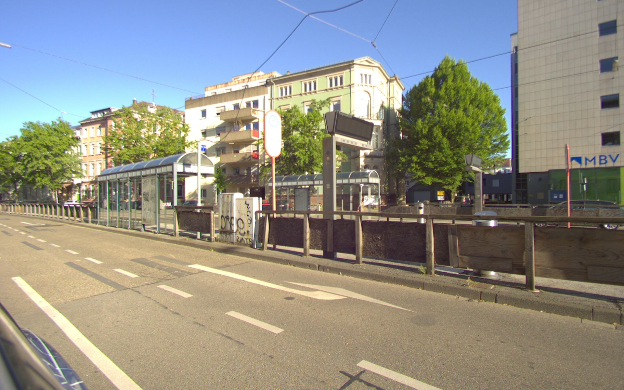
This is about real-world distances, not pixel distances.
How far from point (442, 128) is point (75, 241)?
28.1 meters

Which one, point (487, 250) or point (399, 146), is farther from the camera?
point (399, 146)

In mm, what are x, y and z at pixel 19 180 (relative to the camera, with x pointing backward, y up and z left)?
(-60920, 2490, 54111)

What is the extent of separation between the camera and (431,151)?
3043 centimetres

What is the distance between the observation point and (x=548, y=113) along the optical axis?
3224 centimetres

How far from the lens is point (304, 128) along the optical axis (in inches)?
1221

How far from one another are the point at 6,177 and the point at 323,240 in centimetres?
7974

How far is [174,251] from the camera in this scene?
9188 mm

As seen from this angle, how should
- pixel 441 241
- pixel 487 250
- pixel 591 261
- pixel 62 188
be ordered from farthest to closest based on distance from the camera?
1. pixel 62 188
2. pixel 441 241
3. pixel 487 250
4. pixel 591 261

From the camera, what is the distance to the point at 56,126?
55.9 metres

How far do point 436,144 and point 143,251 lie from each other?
3218 centimetres

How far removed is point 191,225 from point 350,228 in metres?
6.17

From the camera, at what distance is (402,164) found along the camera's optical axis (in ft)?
99.9

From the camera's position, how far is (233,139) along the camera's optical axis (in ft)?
136

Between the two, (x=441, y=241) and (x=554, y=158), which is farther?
(x=554, y=158)

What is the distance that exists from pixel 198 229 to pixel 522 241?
882cm

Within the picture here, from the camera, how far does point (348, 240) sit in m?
6.69

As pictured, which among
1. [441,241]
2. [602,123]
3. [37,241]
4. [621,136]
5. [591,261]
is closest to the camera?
[591,261]

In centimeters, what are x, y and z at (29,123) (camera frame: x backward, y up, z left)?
(-5227, 1099, 4470)

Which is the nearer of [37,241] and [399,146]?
[37,241]

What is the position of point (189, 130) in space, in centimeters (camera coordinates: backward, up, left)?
(-4729, 894, 1711)

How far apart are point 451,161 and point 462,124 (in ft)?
10.6

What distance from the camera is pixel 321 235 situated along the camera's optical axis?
7.15 meters
